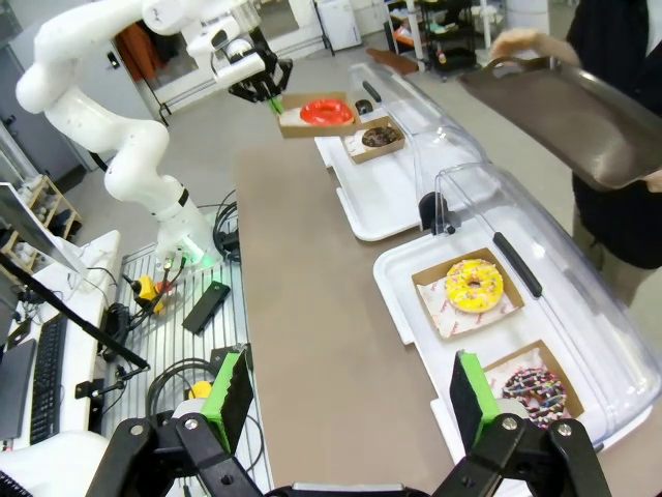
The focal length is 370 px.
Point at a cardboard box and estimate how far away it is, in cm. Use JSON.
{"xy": [370, 152], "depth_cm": 85.9}
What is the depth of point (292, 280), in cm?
71.6
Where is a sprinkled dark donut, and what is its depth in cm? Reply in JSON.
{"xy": [536, 387], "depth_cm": 42.2}
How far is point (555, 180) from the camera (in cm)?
182.6
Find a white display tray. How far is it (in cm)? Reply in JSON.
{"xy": [534, 323], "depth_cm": 51.2}
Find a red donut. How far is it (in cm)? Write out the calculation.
Location: (325, 111)
Endpoints: (300, 112), (351, 112)
Size in pixels = 351 - 300 = 51 px
Real size ≈ 8.9 cm
Depth = focal length × real size / size in pixels = 370 × 8.9 / 51 = 64.6 cm
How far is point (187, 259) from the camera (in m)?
1.008
